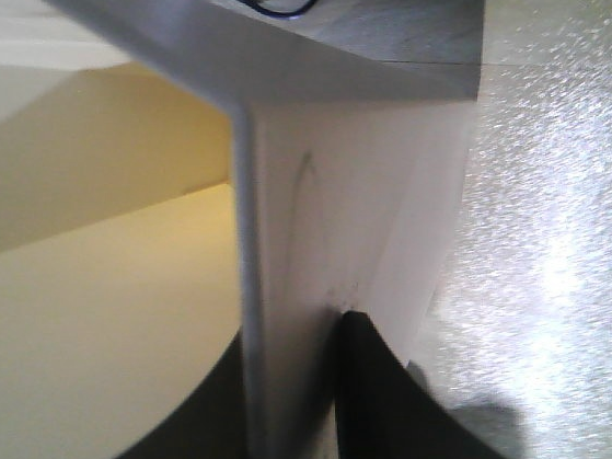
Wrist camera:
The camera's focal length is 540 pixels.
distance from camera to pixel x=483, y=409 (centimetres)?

62.3 centimetres

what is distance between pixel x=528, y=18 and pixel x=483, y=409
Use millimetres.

417 millimetres

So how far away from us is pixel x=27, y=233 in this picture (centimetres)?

39.6 centimetres

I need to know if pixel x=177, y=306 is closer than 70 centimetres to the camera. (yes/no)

Yes

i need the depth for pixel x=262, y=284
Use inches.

3.3 inches

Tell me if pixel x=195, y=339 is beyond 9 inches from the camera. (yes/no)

Yes

